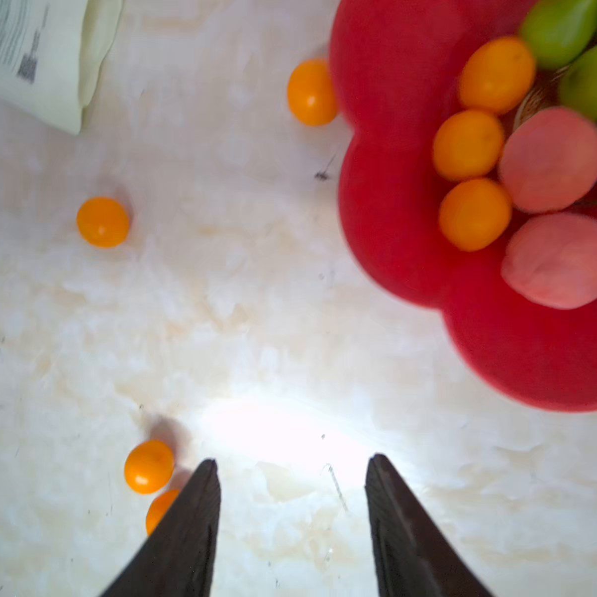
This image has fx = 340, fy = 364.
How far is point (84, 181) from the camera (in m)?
0.252
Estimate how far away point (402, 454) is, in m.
0.212
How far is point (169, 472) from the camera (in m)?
0.236
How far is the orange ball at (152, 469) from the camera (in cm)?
22.4
